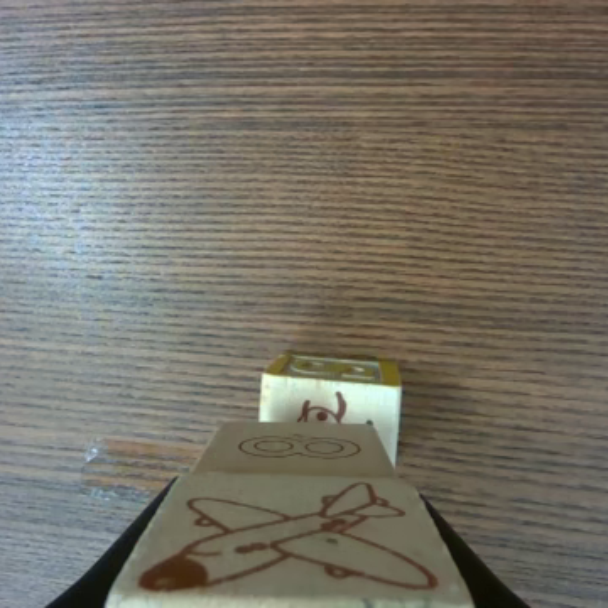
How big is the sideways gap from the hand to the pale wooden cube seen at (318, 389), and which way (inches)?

0.2 inches to the right

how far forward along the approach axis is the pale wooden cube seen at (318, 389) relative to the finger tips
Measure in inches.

1.0 inches

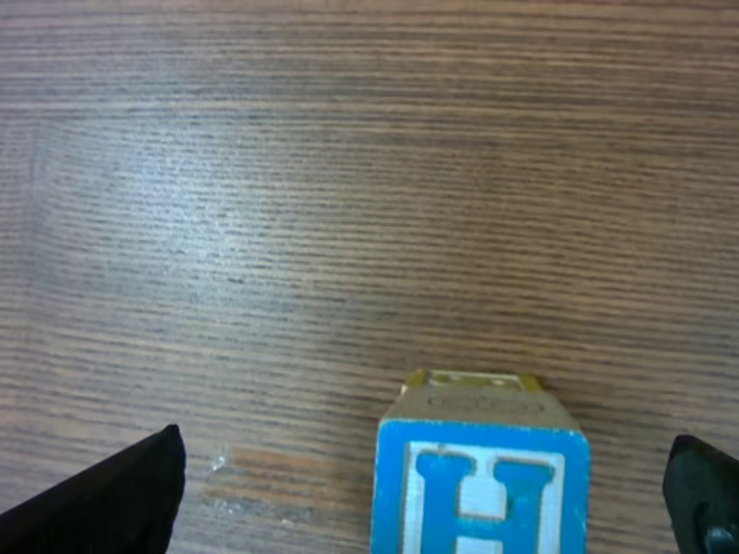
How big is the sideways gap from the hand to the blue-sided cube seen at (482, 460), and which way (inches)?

0.3 inches to the right

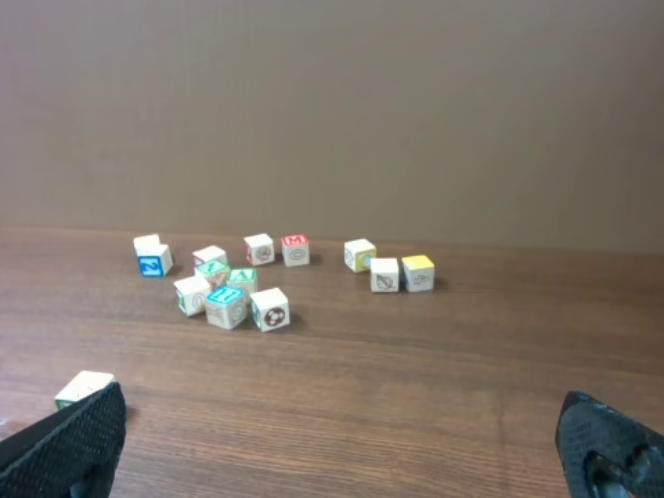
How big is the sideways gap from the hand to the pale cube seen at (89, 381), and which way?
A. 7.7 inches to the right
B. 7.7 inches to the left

B. 7.7 inches to the left

